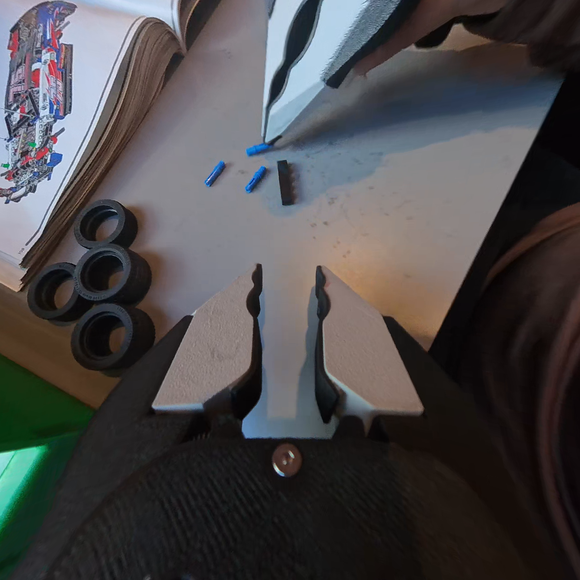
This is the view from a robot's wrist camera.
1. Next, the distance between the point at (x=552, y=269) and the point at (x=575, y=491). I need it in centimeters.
14.0
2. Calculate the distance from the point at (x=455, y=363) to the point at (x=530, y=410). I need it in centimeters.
6.4
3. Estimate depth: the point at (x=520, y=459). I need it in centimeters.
16.1
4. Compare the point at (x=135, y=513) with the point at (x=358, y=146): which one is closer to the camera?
point at (x=135, y=513)
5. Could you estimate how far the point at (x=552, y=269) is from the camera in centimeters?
18.1
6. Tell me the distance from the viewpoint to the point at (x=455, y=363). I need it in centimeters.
22.1
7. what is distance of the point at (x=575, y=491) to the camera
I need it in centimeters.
13.6
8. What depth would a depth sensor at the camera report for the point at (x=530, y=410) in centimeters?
15.8
